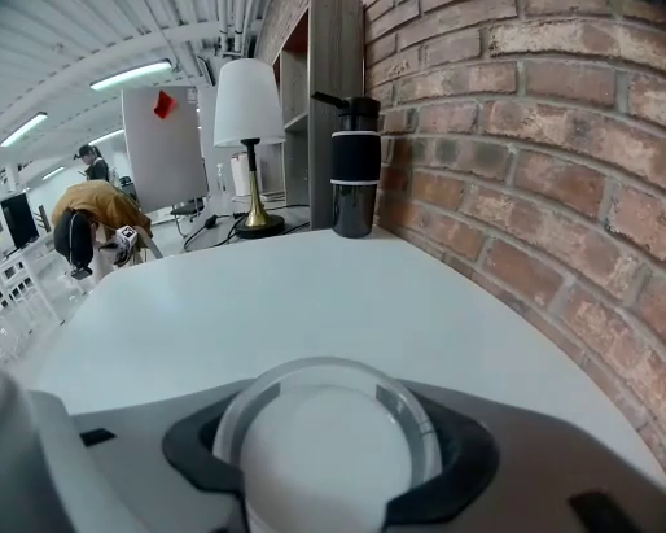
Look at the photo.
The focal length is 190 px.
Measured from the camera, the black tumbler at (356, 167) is 322 mm away.
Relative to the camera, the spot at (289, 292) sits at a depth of 231 mm.
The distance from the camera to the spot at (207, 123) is 1133 mm.
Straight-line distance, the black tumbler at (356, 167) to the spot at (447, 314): 267 mm.
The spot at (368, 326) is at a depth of 188 mm.
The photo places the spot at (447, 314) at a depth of 204 mm.
